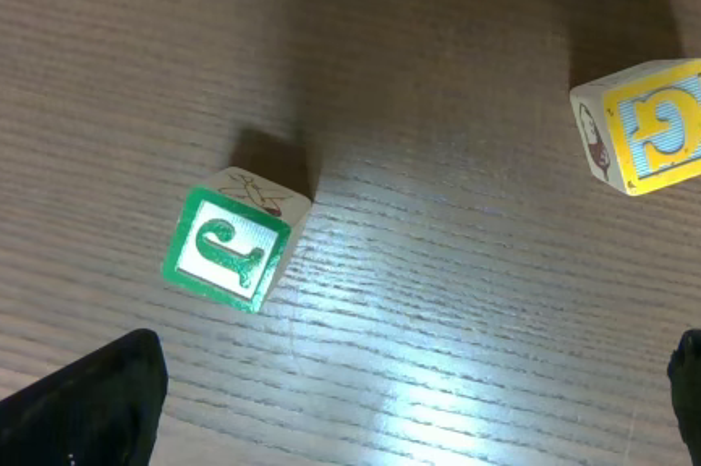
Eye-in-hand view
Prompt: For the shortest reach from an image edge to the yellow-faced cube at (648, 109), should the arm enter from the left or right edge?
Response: right

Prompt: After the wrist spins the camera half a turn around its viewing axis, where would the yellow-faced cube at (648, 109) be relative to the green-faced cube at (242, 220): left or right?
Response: left

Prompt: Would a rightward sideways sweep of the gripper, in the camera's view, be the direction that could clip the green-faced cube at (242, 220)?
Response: no

